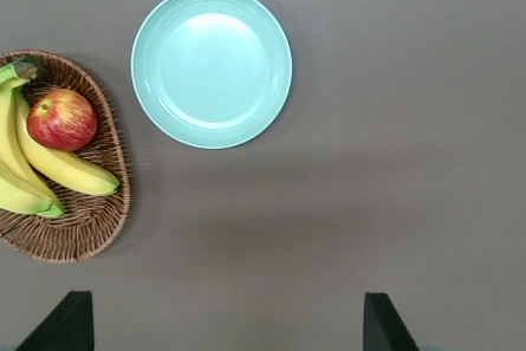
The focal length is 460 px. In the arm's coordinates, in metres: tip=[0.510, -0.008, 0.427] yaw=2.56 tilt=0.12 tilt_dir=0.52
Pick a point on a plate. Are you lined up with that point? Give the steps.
Plate: pixel (212, 59)
Where the gripper would land: (268, 114)
Offset right in the picture ≈ -0.071 m
Offset up in the picture ≈ 0.068 m
Picture right, in the arm's axes = (cos(yaw), sin(yaw)) = (cos(2.56), sin(2.56)) = (-0.836, 0.549)
Picture up, in the arm's axes = (-sin(yaw), cos(yaw)) = (-0.549, -0.836)
Move = offset right × picture right + offset up × picture up = -0.071 × (-0.836, 0.549) + 0.068 × (-0.549, -0.836) = (0.022, -0.096) m
New position = tip + move = (0.510, -0.008) + (0.022, -0.096) = (0.532, -0.104) m
Distance to move = √(0.022² + (-0.096)²) = 0.098 m
Lined up (within 0.02 m)? 0.098 ≥ 0.02, so no
